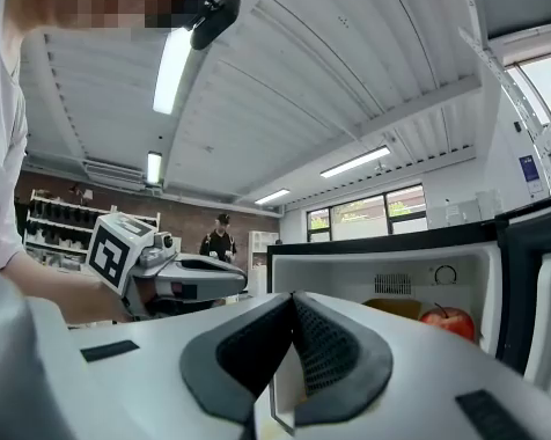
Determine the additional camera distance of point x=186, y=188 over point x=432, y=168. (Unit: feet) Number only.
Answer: 5.7
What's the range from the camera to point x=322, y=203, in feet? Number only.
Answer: 14.4
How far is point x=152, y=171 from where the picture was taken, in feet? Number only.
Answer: 8.7
